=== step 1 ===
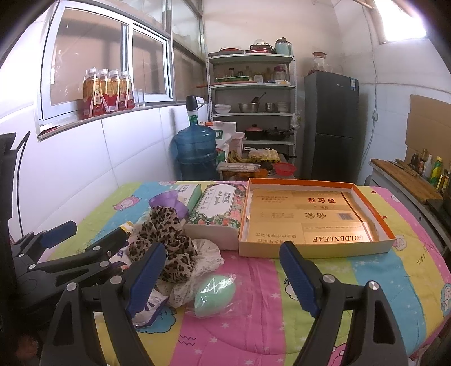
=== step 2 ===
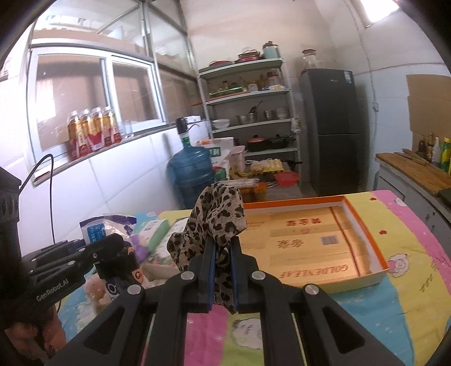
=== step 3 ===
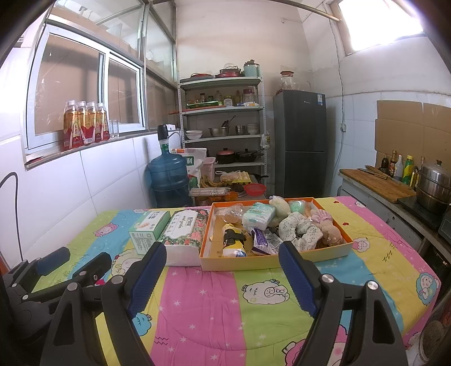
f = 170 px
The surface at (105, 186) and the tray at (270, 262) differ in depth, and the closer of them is the tray at (270, 262).
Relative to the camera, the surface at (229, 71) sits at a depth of 5.6 feet.
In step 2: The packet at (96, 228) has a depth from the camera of 0.5 feet.
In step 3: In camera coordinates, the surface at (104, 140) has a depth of 2.0 feet.
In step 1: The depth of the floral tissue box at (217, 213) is 0.9 feet.
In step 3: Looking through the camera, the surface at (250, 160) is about 7.0 feet away.
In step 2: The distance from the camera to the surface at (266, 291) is 0.2 feet.
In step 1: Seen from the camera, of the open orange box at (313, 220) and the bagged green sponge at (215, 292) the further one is the open orange box.
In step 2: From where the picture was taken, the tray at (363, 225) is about 0.8 feet away.
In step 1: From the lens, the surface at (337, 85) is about 4.0 feet away.
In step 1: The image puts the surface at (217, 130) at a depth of 4.4 feet.
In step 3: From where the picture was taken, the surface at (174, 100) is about 6.8 feet away.
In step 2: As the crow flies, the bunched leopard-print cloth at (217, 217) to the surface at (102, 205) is 2.1 feet.
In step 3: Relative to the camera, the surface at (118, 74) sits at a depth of 2.6 feet.
